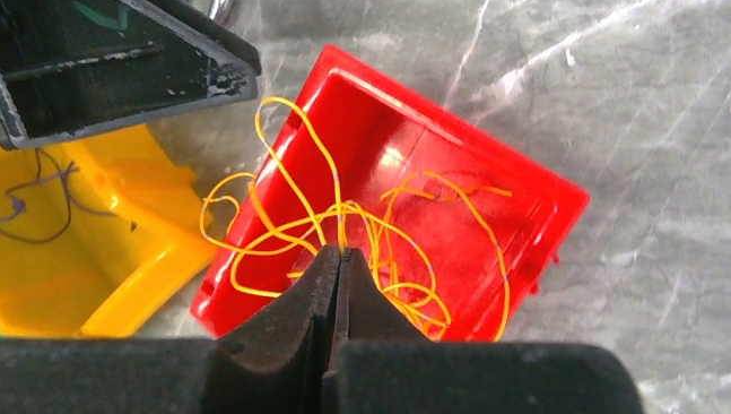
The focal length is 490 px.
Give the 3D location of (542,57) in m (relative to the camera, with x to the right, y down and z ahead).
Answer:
(0.090, -0.076, 0.247)

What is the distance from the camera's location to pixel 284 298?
101 millimetres

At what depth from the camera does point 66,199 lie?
34.6 cm

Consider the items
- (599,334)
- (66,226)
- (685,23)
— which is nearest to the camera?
(685,23)

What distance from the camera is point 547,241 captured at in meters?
0.18

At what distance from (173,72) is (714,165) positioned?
0.24 m

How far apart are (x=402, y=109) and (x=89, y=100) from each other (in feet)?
0.38

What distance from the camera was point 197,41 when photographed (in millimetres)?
172

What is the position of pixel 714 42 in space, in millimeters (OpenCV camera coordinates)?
(161, -76, 224)

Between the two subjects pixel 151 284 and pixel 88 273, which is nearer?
pixel 151 284

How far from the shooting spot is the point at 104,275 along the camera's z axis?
343 mm

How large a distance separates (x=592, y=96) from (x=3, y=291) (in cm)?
34.3

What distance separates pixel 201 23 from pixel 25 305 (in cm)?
21.9

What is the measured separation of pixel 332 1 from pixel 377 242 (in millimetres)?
140

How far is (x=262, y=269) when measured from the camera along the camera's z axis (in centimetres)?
24.4

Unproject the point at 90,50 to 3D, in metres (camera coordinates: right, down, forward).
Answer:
(-0.094, -0.054, 0.164)

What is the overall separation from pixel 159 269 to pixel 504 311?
7.74 inches

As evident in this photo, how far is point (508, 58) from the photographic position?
25.2 centimetres

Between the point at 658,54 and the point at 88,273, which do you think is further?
the point at 88,273

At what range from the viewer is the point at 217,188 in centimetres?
31.2

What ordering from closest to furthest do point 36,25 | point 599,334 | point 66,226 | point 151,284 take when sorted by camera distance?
1. point 36,25
2. point 599,334
3. point 151,284
4. point 66,226

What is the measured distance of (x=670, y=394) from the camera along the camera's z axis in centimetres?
24.5

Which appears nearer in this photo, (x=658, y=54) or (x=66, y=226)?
(x=658, y=54)
